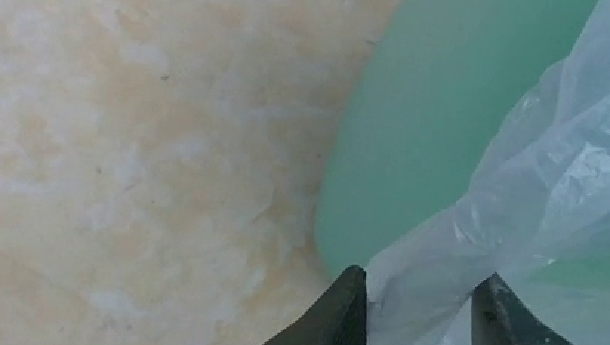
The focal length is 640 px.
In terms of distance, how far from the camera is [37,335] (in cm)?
31.2

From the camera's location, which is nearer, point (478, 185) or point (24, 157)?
point (478, 185)

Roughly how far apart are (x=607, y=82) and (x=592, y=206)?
0.077 feet

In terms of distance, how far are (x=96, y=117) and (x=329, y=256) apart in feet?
0.46

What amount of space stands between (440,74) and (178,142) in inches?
7.88

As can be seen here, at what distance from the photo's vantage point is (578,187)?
11.1cm

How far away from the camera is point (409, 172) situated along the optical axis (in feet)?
0.72

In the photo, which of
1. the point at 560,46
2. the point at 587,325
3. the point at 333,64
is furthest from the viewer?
the point at 333,64

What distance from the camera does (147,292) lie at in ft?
1.08

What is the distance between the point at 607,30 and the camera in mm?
109

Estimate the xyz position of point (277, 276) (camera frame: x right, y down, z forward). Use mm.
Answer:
(-13, 56, 348)

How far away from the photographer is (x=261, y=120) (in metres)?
0.38

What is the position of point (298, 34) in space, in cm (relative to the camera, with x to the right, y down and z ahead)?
(-0.2, -8.4, 40.4)

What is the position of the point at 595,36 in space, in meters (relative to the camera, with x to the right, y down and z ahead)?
(0.053, -0.025, 0.110)

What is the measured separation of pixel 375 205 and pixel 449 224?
129 mm

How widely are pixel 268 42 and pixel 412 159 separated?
202 mm

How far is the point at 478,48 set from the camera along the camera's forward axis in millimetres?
168

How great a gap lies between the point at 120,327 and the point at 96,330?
0.01m

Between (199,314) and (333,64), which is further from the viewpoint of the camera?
(333,64)

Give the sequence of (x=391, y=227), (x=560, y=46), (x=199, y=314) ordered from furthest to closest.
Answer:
(x=199, y=314), (x=391, y=227), (x=560, y=46)

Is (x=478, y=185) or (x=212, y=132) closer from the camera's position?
(x=478, y=185)

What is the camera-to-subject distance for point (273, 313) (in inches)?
13.41

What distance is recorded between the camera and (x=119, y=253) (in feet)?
1.09
